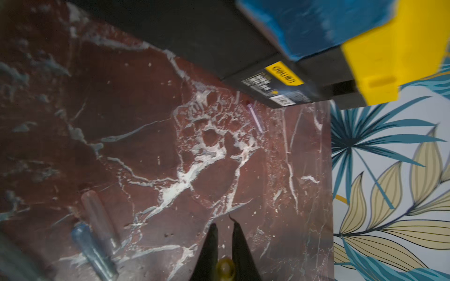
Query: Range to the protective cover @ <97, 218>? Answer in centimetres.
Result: I'd say 11.8 cm.
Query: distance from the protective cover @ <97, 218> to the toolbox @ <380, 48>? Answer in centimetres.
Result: Estimated: 22.3 cm.
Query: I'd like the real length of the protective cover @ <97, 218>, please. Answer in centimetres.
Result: Around 4.9 cm long.
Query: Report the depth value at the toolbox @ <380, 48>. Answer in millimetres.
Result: The depth is 99 mm.
